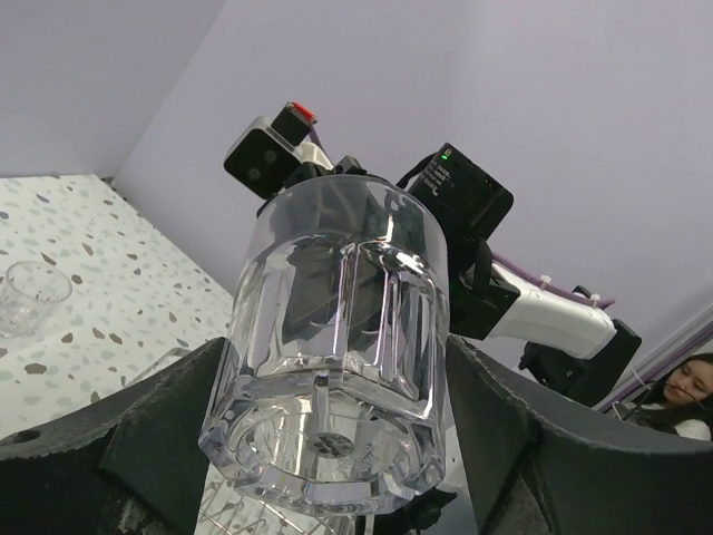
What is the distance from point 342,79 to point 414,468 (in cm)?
78.7

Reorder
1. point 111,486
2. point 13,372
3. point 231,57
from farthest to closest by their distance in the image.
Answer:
point 231,57 → point 13,372 → point 111,486

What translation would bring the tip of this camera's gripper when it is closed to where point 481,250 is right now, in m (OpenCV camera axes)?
(0.101, -0.041, 0.193)

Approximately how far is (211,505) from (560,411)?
0.53m

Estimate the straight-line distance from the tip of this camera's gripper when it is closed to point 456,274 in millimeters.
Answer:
212

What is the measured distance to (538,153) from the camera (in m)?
0.76

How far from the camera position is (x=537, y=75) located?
2.390 ft

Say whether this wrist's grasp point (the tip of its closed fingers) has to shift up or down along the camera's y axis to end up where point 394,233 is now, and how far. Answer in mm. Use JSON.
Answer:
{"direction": "up", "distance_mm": 36}

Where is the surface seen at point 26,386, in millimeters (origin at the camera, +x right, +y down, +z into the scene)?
(-359, 122, 457)

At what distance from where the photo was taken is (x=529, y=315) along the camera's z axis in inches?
16.15

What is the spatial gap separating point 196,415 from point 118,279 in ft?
2.15

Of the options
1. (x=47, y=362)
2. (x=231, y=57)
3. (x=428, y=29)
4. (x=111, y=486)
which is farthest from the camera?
(x=231, y=57)

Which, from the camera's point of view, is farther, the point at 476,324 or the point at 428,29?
the point at 428,29

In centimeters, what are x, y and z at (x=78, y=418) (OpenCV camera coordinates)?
(-5.5, 2.8, 8.2)

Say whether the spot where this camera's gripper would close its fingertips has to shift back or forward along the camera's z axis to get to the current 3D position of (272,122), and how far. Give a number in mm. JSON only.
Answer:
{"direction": "forward", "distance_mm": 139}

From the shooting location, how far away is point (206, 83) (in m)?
0.84

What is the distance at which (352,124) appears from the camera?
806 mm

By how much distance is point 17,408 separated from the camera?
435 millimetres

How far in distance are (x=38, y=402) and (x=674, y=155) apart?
0.96 m

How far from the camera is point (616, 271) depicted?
781mm

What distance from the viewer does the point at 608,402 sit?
2.599 feet

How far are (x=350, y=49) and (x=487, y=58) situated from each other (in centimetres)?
24.1

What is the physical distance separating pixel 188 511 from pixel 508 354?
82.7 cm

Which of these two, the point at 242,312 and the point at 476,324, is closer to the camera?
the point at 242,312

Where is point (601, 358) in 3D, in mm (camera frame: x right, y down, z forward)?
(266, 98, 483)

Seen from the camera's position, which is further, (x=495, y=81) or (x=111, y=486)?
(x=495, y=81)

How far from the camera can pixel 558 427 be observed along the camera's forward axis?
0.07 metres
